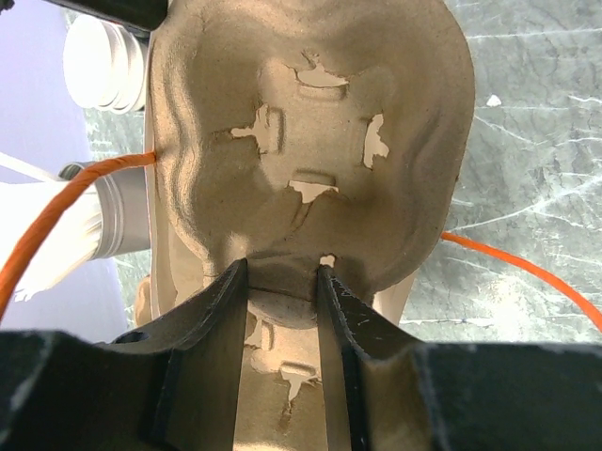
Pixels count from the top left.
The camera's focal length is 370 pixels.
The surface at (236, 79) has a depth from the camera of 13 centimeters.
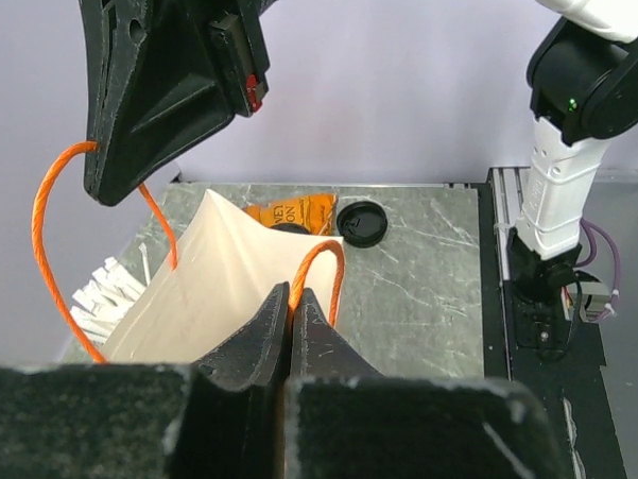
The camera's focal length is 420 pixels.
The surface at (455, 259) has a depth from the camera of 73 centimeters.
